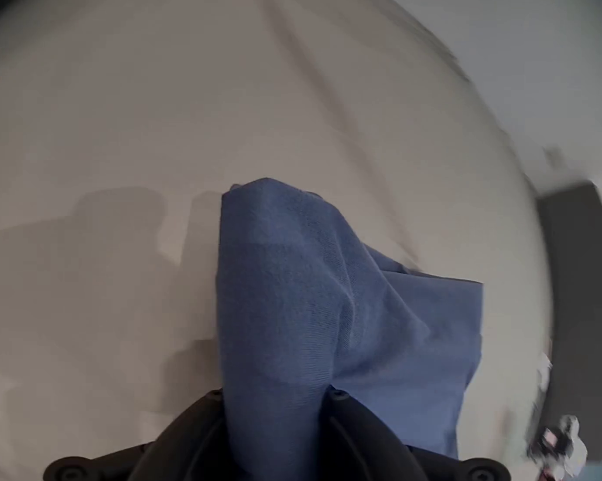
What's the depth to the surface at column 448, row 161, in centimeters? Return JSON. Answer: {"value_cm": 29.6}
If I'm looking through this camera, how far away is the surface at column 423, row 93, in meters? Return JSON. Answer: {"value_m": 0.342}
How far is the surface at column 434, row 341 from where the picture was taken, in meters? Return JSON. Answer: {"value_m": 0.201}
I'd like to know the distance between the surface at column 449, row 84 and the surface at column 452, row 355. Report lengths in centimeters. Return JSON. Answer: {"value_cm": 53.6}
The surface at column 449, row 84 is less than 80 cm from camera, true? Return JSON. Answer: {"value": true}
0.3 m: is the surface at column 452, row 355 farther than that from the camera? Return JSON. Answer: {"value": false}
